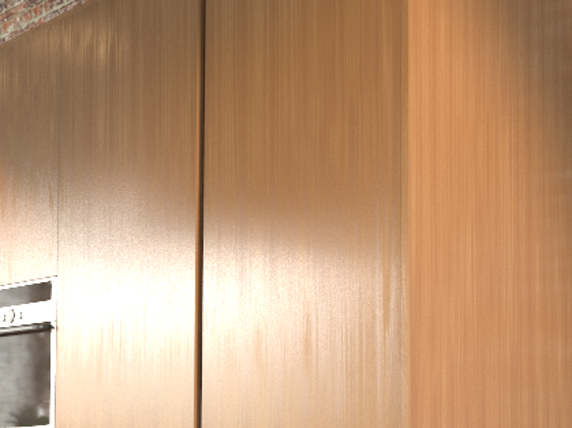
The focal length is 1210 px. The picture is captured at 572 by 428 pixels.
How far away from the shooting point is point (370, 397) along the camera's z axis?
3.35 meters

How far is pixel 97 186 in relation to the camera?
450 centimetres

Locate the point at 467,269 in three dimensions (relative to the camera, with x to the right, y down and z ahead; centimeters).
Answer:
(51, 16, 348)

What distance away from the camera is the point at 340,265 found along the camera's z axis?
351 centimetres

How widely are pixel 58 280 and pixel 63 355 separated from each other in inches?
11.7

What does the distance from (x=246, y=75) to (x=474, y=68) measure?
2.42ft

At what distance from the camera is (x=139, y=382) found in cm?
416

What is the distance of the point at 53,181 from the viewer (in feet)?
15.5

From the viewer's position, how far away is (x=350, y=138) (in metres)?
3.55

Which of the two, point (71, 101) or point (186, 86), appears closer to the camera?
point (186, 86)

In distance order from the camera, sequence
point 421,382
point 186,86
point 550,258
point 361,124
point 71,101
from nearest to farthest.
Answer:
point 421,382 → point 361,124 → point 550,258 → point 186,86 → point 71,101

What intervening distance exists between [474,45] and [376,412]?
110cm

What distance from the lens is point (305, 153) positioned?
3.68m

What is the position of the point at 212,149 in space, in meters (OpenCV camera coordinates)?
(-0.24, -0.21, 4.01)

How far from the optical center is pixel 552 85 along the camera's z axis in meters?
3.86

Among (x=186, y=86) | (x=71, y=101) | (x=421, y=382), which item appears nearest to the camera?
(x=421, y=382)

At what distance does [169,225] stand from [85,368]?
696mm

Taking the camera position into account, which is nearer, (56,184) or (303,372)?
(303,372)

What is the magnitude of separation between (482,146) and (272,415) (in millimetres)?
1000

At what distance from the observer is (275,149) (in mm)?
3784

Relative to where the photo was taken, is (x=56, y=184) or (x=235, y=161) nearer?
(x=235, y=161)

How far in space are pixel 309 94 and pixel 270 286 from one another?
0.59 m

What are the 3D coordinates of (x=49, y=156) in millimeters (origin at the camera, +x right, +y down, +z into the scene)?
(-930, -229, 4776)
